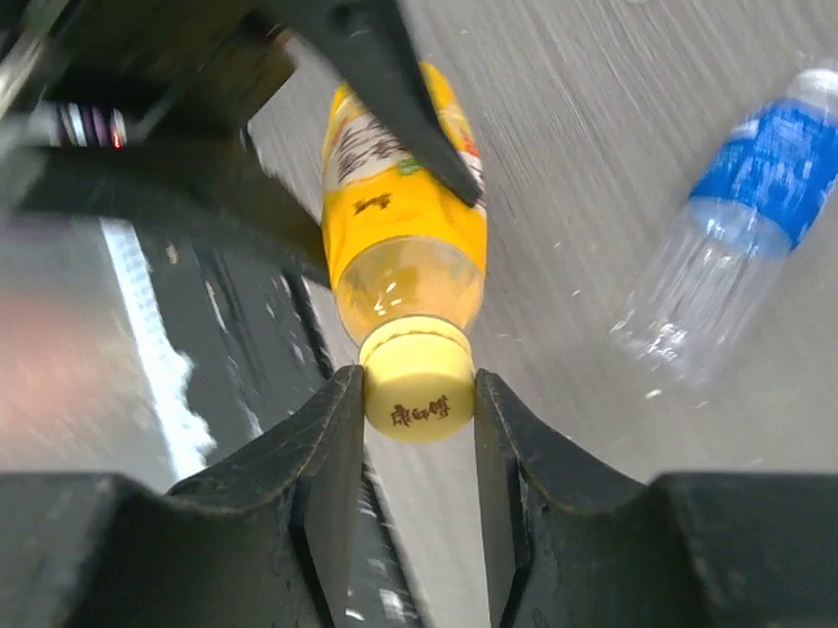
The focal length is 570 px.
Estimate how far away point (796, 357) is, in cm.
34.5
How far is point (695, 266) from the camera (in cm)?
36.1
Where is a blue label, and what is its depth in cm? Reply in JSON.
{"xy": [779, 162], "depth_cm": 30.6}
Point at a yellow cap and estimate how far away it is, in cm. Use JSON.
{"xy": [417, 353], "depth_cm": 13.9}
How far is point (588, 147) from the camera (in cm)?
38.6
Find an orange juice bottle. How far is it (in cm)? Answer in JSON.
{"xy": [405, 236], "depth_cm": 17.3}
